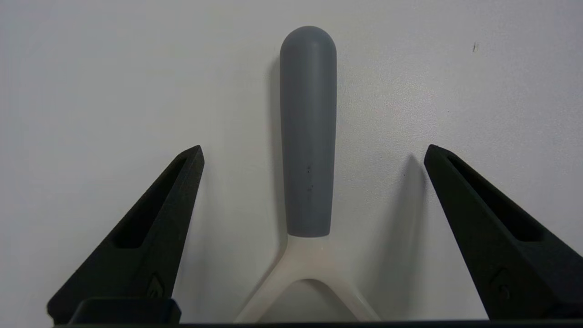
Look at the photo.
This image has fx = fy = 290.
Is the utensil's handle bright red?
No, the handle is grey.
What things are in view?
A forked utensil and two black gripper fingers
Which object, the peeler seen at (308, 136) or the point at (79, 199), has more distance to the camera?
point at (79, 199)
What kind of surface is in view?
It is a plain, pale, smooth-looking surface.
